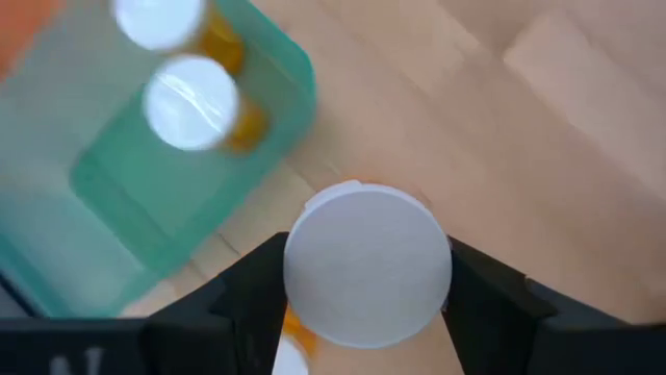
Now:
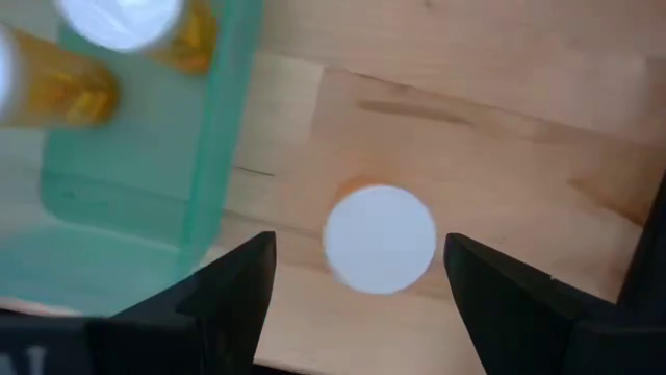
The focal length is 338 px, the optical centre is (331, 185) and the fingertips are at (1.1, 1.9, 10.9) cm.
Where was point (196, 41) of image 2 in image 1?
[242, 133]
